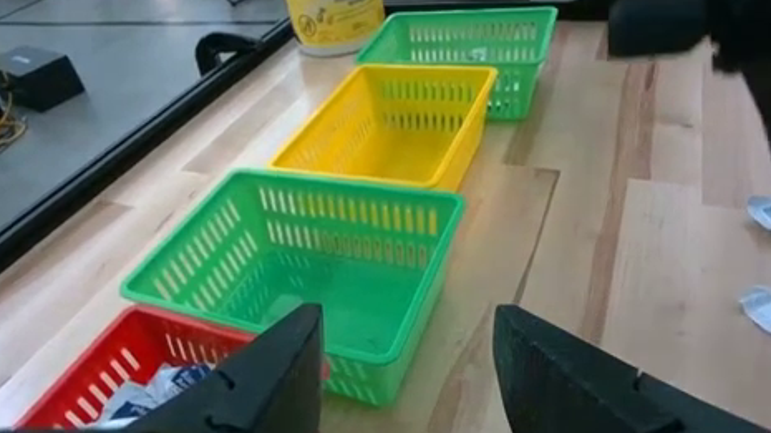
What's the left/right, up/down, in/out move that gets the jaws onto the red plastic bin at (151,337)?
11.3 centimetres to the left, 8.2 centimetres down, 13.1 centimetres forward

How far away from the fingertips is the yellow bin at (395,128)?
35.1 centimetres

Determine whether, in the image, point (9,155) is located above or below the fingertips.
above

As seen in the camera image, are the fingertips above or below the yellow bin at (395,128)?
below

